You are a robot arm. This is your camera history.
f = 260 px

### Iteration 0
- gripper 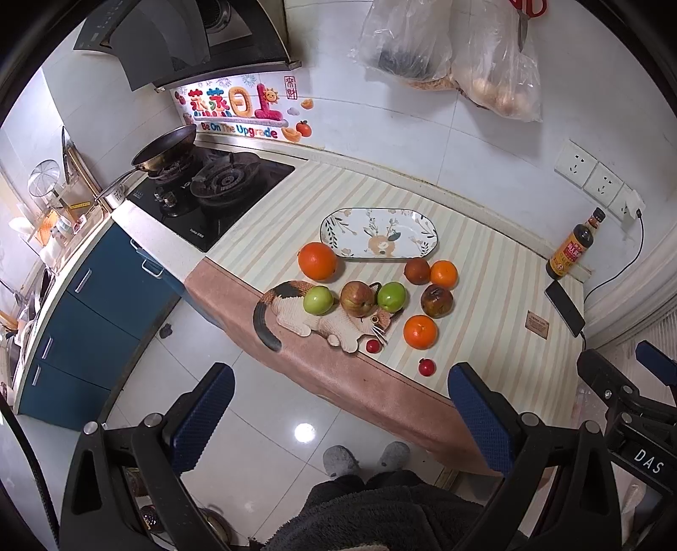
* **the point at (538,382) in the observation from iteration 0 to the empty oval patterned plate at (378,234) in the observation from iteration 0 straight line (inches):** 20
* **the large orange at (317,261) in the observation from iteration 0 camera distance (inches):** 20

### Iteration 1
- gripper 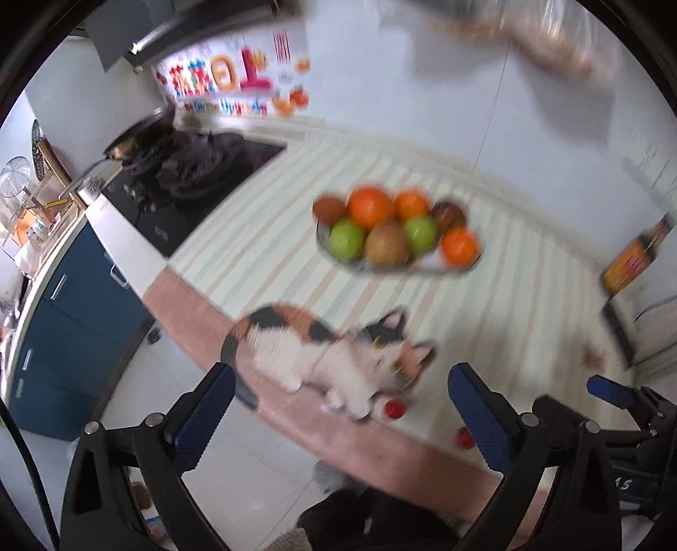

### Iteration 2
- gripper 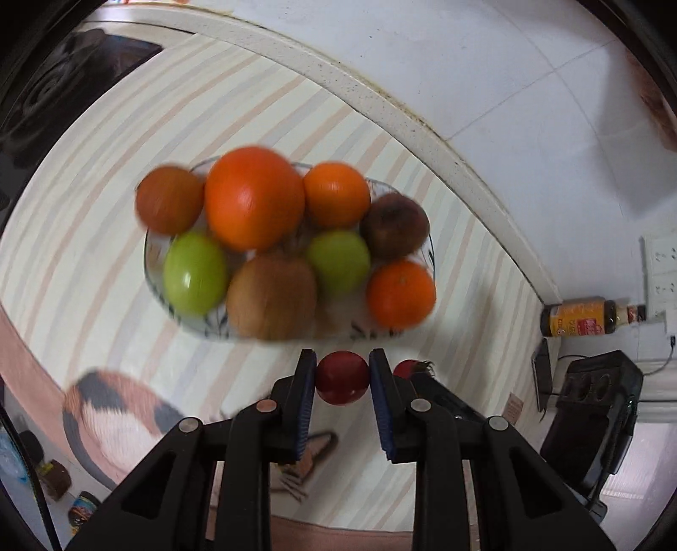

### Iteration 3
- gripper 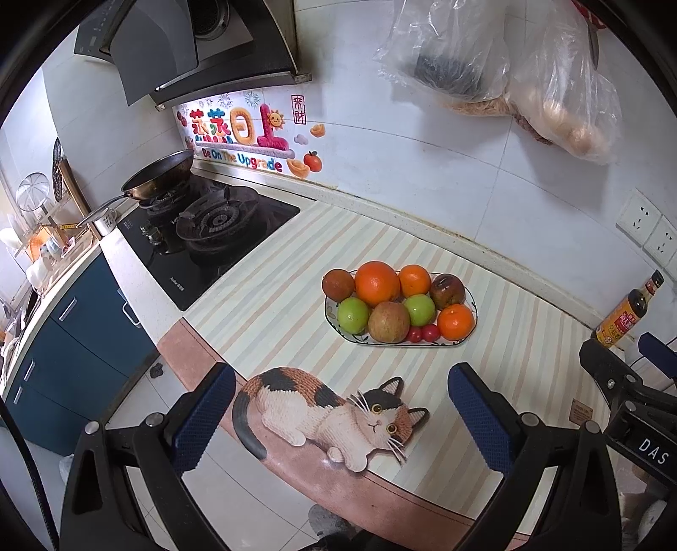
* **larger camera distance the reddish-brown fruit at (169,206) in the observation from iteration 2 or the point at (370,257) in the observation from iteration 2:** point at (370,257) in the observation from iteration 2
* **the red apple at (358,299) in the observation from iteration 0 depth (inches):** 19
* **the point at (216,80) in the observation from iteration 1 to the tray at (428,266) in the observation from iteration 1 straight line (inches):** 33
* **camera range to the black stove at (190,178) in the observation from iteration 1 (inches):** 20
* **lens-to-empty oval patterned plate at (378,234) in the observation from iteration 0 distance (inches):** 24
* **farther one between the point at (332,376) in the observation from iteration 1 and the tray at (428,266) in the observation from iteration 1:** tray at (428,266) in the observation from iteration 1
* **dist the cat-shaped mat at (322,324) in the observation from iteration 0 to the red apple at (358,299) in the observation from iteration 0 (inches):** 4
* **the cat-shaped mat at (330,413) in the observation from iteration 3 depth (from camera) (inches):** 14
